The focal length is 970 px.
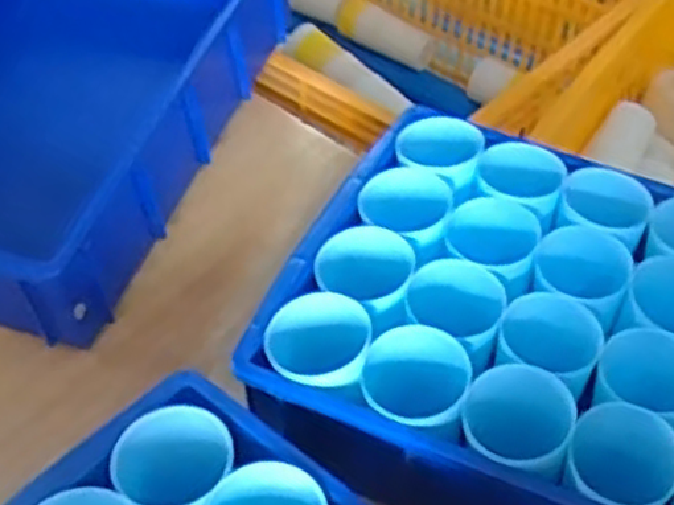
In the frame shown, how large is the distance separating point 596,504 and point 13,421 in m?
0.389

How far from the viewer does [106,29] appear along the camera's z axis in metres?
0.882

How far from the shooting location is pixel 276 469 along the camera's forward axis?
0.525 m

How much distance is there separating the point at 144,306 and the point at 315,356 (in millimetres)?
189

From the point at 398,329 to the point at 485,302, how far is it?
77mm

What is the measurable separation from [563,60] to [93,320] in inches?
20.33

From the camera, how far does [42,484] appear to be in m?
0.522

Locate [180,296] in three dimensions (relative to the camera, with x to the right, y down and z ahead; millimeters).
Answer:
(-115, 33, 732)

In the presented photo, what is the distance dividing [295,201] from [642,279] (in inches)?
12.14

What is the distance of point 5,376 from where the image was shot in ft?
2.258

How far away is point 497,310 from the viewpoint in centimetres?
61.6

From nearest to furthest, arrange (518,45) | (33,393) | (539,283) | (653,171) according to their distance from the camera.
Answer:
(539,283) → (33,393) → (653,171) → (518,45)

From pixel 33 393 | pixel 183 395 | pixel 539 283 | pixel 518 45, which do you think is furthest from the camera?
pixel 518 45

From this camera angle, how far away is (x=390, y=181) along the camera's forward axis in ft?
2.179

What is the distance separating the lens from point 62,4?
88.2 centimetres

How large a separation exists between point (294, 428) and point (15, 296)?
0.685ft

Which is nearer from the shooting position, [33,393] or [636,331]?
[636,331]

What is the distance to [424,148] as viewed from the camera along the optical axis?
2.291 ft

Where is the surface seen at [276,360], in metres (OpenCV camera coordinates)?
(-0.035, 0.064, 0.582)

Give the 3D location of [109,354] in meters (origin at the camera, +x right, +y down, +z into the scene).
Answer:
(-0.159, 0.072, 0.697)

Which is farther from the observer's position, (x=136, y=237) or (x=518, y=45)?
(x=518, y=45)

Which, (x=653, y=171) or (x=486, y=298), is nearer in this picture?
(x=486, y=298)

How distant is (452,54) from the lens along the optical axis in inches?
52.01
